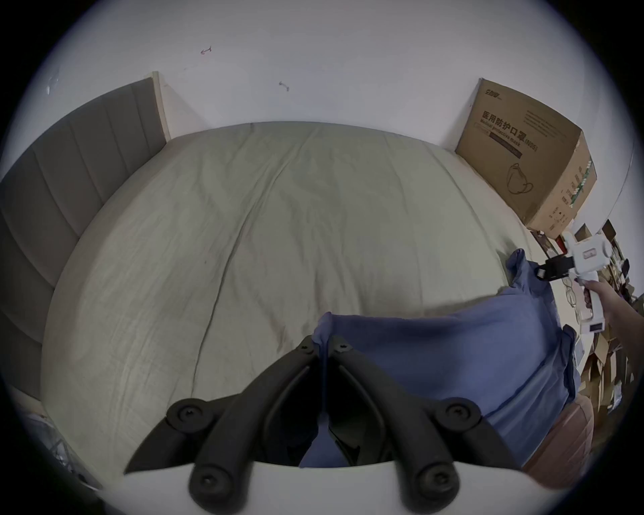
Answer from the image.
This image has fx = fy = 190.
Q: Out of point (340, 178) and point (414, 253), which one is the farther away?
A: point (340, 178)
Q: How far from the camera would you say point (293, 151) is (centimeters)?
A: around 46.2cm
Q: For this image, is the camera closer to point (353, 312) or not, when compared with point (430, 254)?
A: yes
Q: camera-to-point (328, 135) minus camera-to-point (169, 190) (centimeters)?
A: around 24.3cm
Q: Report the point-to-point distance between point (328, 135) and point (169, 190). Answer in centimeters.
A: around 52.7cm
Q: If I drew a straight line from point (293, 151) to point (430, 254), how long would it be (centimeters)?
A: around 42.2cm
